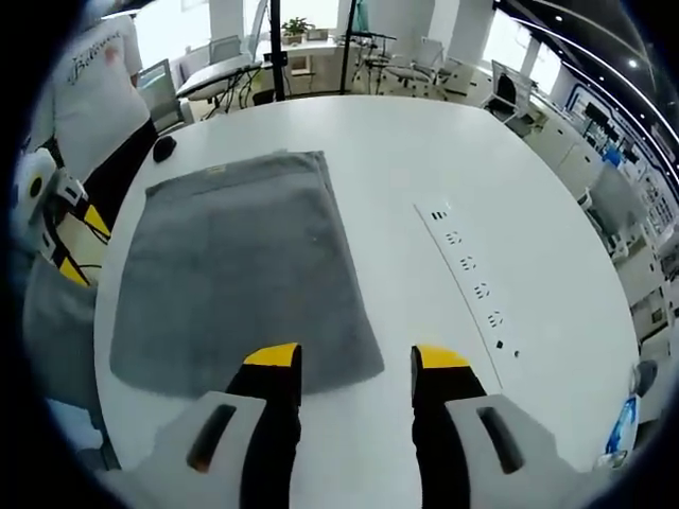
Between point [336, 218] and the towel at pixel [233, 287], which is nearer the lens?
towel at pixel [233, 287]

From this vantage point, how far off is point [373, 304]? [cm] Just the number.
23.3

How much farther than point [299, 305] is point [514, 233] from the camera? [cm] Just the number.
8.0

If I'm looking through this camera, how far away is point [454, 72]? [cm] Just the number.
249.7

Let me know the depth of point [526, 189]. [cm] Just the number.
38.5

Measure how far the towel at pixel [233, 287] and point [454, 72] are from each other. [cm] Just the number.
412.1

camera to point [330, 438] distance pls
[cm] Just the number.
15.3

